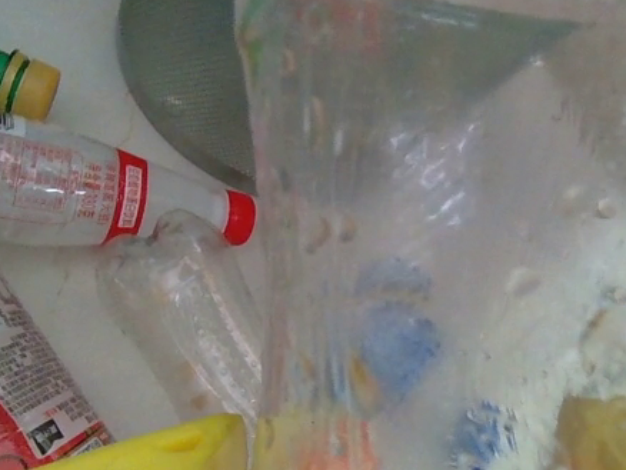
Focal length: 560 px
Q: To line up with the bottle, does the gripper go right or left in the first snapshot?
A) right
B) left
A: B
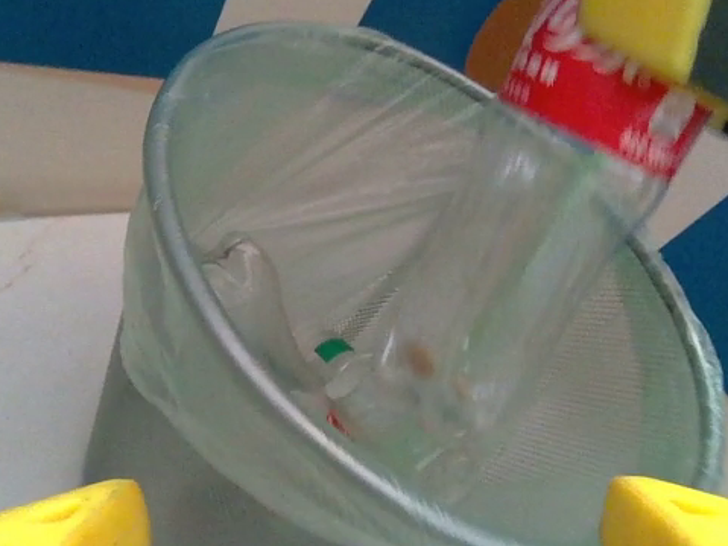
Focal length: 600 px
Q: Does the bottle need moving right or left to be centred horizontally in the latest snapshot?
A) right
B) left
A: B
